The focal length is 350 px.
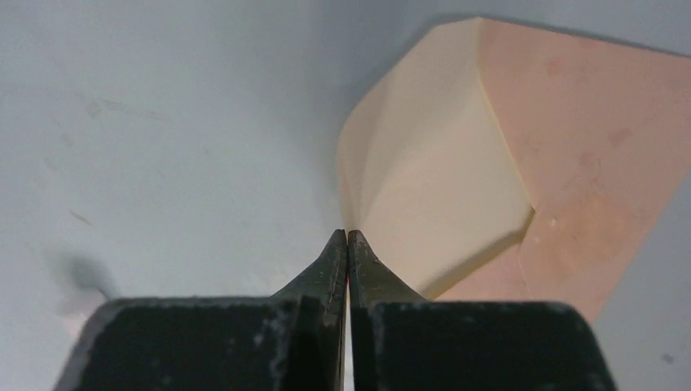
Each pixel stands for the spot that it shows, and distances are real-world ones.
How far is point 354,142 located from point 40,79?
0.124 meters

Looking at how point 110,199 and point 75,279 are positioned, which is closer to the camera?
point 110,199

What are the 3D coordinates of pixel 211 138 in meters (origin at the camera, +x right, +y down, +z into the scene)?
(-0.057, -0.024, 0.145)

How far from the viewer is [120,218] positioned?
162 millimetres

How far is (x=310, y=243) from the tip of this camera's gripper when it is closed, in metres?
0.027

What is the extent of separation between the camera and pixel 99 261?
0.566 feet

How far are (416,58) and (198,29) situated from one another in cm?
8.0

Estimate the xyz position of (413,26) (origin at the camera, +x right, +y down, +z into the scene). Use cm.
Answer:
(2.4, -6.2, 12.6)

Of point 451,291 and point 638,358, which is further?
point 638,358

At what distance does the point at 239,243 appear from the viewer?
0.169 meters

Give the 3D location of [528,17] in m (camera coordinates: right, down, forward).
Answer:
(0.065, -0.065, 0.125)

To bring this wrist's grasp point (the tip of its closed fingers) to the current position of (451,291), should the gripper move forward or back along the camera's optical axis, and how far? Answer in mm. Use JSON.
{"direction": "forward", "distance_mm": 31}

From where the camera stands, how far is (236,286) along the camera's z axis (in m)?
0.181

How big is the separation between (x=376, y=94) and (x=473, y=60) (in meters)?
0.038

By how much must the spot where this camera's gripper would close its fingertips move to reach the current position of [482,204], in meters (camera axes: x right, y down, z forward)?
(0.061, -0.014, 0.008)

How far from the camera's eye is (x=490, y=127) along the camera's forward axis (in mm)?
142

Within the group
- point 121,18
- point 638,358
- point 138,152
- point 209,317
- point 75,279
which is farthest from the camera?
point 638,358

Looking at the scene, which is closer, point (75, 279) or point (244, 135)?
point (244, 135)

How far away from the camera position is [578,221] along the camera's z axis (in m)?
0.162

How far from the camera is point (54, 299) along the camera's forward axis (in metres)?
0.184

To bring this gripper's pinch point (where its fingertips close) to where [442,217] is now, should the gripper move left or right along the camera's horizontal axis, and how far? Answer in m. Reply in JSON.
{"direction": "right", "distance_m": 0.044}

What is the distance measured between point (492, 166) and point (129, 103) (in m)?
0.151

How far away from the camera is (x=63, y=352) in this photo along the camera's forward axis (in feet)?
0.661

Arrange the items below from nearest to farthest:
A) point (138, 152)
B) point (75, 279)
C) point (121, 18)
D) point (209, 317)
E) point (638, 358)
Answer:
point (209, 317) < point (121, 18) < point (138, 152) < point (75, 279) < point (638, 358)

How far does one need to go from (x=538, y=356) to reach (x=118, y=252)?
191mm

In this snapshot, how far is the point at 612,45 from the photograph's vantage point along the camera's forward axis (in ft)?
0.421

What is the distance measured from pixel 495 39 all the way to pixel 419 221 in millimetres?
80
